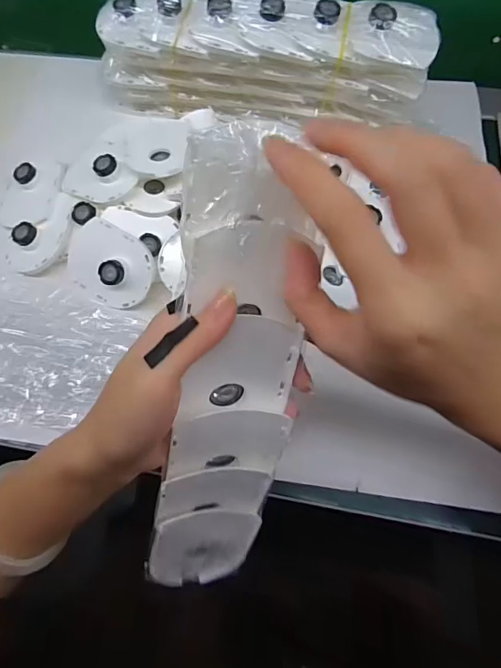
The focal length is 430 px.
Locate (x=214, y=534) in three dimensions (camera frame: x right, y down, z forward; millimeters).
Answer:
(-23, 114, 276)

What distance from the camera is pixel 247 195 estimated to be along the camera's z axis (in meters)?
0.17

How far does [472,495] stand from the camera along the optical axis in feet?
1.06

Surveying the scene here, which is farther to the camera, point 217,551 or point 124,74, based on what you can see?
point 124,74

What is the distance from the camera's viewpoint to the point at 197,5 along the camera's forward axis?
0.983ft

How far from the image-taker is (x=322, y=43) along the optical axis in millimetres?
296

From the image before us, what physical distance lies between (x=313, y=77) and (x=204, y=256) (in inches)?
9.22

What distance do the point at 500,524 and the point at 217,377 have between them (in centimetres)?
22.9

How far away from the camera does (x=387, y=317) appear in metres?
0.14

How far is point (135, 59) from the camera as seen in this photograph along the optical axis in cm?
33.1

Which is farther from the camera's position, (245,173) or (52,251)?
(52,251)

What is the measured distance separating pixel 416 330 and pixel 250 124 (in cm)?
9.6

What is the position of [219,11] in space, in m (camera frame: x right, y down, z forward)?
(-0.023, -0.250, 0.296)

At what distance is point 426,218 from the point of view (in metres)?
0.13

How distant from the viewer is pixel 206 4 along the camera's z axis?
29.7 cm

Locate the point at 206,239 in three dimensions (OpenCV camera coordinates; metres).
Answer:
(-0.018, -0.040, 0.174)

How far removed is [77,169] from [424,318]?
0.33 metres

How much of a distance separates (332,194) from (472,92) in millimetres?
374

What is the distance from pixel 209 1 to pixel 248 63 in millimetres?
53

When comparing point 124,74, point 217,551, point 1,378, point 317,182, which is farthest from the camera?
point 124,74

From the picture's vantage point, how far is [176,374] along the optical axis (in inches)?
6.96

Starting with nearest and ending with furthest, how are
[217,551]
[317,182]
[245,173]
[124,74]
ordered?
[317,182], [245,173], [217,551], [124,74]

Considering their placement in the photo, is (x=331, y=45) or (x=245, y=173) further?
(x=331, y=45)
